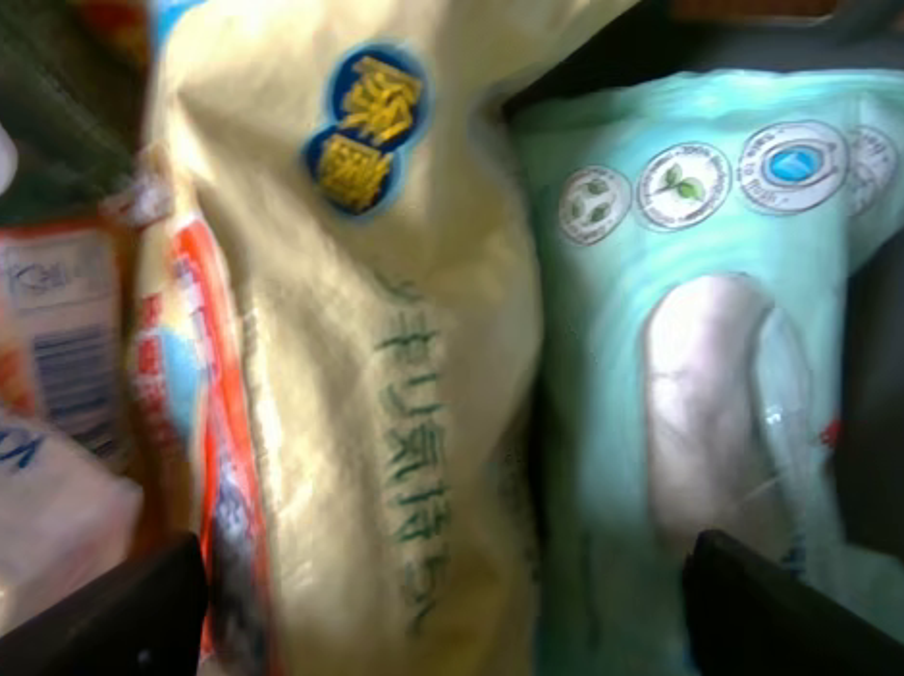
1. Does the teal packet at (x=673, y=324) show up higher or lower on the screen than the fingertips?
The teal packet at (x=673, y=324) is higher in the picture.
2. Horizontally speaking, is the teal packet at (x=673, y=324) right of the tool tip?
Yes.
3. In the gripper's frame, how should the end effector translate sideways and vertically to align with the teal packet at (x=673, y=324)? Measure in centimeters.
Shift 3.8 centimeters right and 3.1 centimeters up.
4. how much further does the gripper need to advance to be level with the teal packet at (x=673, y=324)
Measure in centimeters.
2.2 centimeters ahead.
